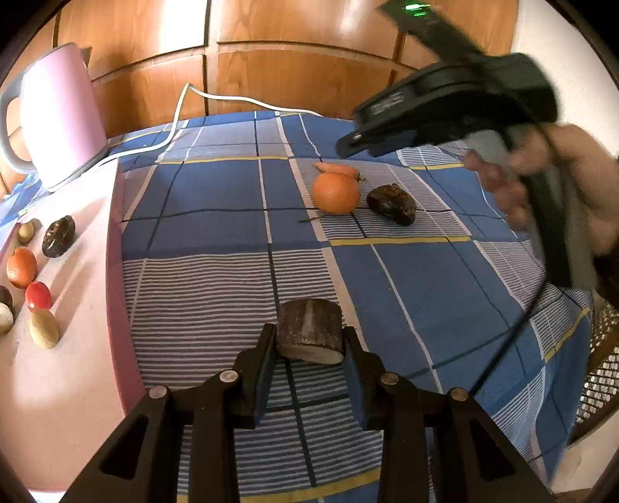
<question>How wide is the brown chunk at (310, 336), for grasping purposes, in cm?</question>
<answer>About 2.9 centimeters across.</answer>
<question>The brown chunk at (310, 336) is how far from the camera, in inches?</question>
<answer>The depth is 3.7 inches.</answer>
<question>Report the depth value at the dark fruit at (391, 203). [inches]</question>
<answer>Roughly 7.6 inches from the viewpoint.</answer>
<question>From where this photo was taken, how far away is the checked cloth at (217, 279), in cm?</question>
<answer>Approximately 14.2 centimeters.</answer>
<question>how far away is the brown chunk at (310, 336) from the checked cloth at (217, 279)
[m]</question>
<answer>Close to 0.078 meters.</answer>
